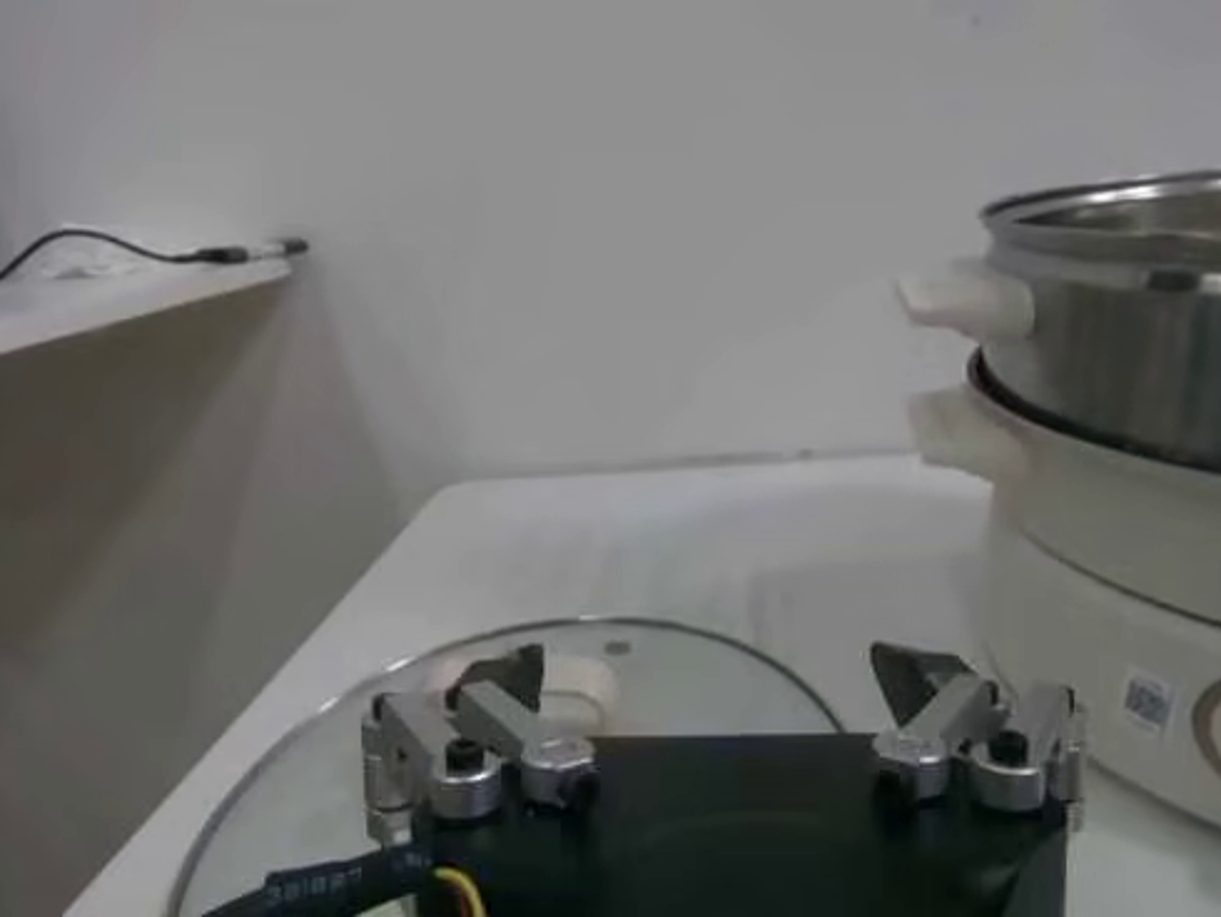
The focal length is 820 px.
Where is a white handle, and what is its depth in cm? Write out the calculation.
Position in the image: (973, 300)
Opposite edges: (900, 300), (1030, 300)
Span in pixels = 1030 - 900 = 130 px
Real span ≈ 5.0 cm
Depth = focal length · real span / span in pixels = 820 · 5.0 / 130 = 31.5 cm
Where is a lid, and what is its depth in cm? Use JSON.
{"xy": [641, 676], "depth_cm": 42.2}
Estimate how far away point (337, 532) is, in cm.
75.4
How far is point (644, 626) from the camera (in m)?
0.464
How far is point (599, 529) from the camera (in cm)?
60.8
